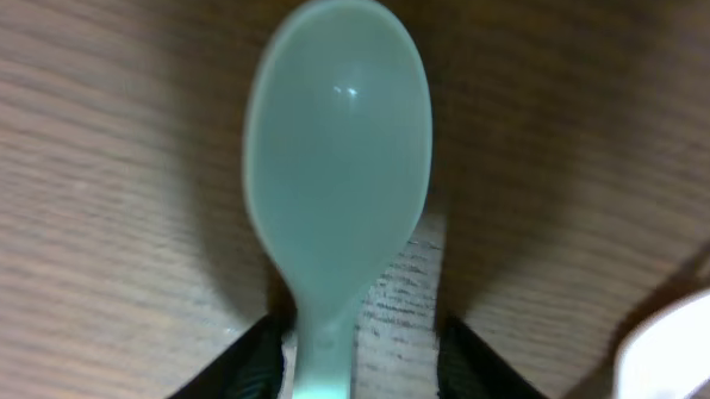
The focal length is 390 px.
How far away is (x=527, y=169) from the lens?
7.8cm

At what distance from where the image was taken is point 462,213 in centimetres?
8.3

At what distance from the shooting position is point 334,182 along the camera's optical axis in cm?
7.0

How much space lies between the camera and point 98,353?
10.2 centimetres

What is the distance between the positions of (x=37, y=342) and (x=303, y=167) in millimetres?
91

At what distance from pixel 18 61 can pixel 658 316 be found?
0.145 metres

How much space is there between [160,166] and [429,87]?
56mm

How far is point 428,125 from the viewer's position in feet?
0.227

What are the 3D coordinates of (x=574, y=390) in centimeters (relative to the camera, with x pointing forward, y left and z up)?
(10.7, -6.1, -5.3)

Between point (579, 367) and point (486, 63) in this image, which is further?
point (579, 367)

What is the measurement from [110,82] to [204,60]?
19mm

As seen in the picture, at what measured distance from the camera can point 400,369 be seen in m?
0.104

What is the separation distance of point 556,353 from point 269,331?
7.4cm

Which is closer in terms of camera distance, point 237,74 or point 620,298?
point 237,74

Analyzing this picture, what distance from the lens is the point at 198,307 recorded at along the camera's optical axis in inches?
3.73

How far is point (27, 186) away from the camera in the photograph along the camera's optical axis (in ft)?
0.263

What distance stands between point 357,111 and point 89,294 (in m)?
0.080

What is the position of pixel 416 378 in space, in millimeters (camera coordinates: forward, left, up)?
(105, -17, -49)

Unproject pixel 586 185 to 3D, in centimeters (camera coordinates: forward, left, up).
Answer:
(8.0, -4.8, 0.3)

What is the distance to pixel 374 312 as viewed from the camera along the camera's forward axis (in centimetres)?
9.5

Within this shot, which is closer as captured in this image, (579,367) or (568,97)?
(568,97)
